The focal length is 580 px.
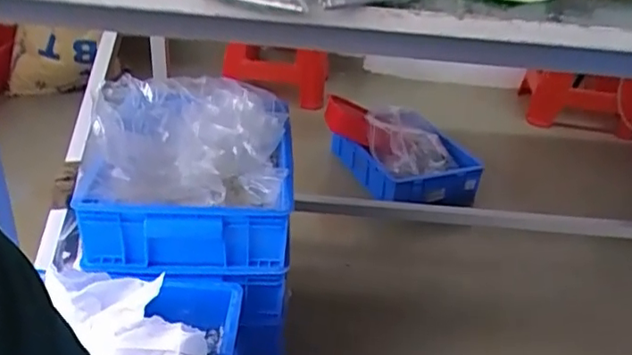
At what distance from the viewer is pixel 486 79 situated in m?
2.318

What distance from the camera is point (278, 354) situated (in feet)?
2.975

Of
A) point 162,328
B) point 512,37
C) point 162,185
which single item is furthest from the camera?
point 162,185

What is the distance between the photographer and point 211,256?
80.8cm

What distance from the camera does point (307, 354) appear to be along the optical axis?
50.97 inches

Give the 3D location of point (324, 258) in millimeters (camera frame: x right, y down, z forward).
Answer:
(19, 185, 1320)

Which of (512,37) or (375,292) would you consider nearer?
(512,37)

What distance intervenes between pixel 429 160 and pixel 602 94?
44.28 inches

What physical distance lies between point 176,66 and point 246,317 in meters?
1.244

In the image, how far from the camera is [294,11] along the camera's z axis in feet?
1.483

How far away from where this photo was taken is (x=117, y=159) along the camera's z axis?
32.03 inches

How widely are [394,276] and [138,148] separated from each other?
0.688m

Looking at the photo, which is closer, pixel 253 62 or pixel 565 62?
pixel 565 62

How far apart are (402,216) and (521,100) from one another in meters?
1.394

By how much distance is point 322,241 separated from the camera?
1.310 metres

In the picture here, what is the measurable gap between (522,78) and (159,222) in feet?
6.652

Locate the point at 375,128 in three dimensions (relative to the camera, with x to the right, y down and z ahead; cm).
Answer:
(15.6, -12.8, 151.8)

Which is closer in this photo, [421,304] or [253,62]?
[421,304]

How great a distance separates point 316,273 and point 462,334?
347 mm

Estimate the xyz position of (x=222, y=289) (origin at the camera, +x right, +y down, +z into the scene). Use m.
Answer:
(-0.126, 0.151, 0.779)

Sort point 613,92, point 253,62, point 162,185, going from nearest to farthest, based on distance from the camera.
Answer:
1. point 162,185
2. point 253,62
3. point 613,92

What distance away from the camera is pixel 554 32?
1.602ft

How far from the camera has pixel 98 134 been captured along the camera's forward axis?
2.687ft
